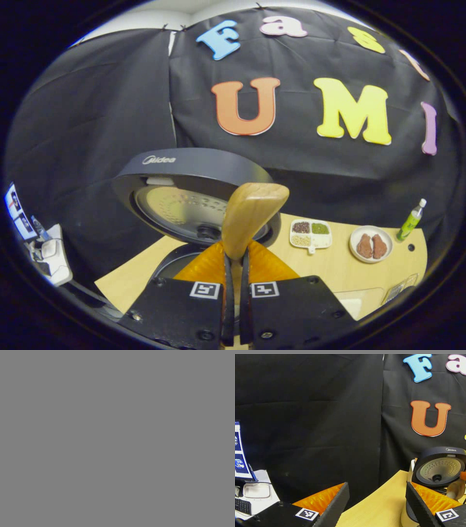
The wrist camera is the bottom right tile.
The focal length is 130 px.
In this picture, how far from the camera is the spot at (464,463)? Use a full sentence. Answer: Looking through the camera, the spot at (464,463) is about 27.4 cm away.
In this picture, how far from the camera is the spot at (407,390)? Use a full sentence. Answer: Looking through the camera, the spot at (407,390) is about 85.6 cm away.
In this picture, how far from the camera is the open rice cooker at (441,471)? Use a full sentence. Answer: Looking through the camera, the open rice cooker at (441,471) is about 35.9 cm away.
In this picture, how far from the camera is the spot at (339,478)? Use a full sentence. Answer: Looking through the camera, the spot at (339,478) is about 92.3 cm away.
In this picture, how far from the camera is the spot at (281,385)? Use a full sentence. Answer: Looking through the camera, the spot at (281,385) is about 54.7 cm away.
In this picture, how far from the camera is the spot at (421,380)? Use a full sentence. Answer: Looking through the camera, the spot at (421,380) is about 75.6 cm away.
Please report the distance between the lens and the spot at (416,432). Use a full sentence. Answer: In this image, the depth of the spot at (416,432) is roughly 85.4 cm.
